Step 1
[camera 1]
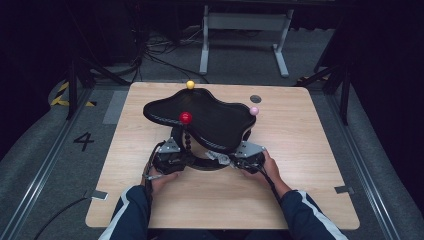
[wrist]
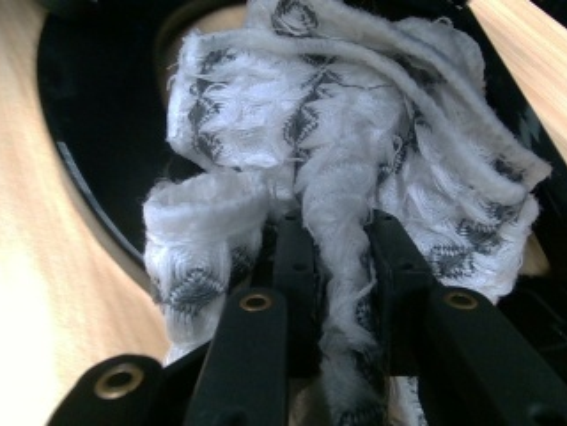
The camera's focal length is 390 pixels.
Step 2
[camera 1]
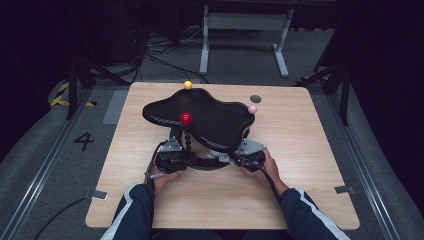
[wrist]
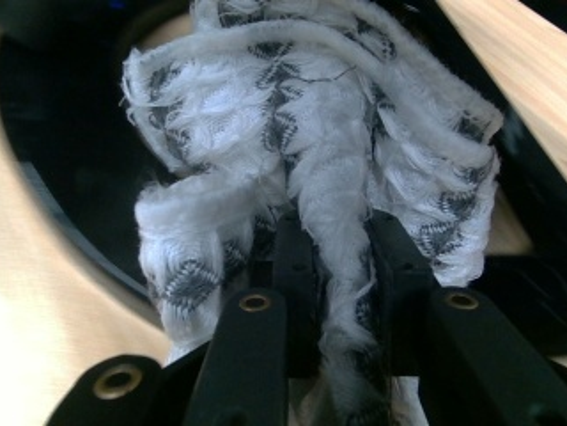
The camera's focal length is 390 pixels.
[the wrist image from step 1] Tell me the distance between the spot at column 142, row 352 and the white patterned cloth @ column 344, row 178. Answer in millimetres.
A straight line from the spot at column 142, row 352 to the white patterned cloth @ column 344, row 178 would be 68mm long.
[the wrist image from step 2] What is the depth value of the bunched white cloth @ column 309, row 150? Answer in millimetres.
The bunched white cloth @ column 309, row 150 is at a depth of 93mm.
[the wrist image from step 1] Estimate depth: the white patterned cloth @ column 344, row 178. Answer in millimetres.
From the look of it, the white patterned cloth @ column 344, row 178 is 96mm from the camera.
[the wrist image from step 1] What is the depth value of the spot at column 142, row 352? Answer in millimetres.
The camera sees the spot at column 142, row 352 at a depth of 100mm.
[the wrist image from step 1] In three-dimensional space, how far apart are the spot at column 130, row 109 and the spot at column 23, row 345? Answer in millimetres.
Measured in 3D, the distance from the spot at column 130, row 109 to the spot at column 23, row 345 is 79mm.
